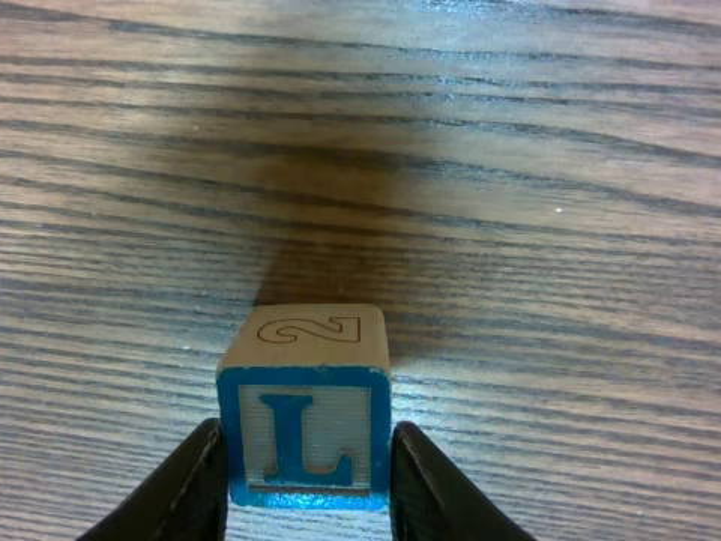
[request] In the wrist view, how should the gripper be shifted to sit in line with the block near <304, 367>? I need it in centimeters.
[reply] 0.0 cm left, then 2.2 cm up
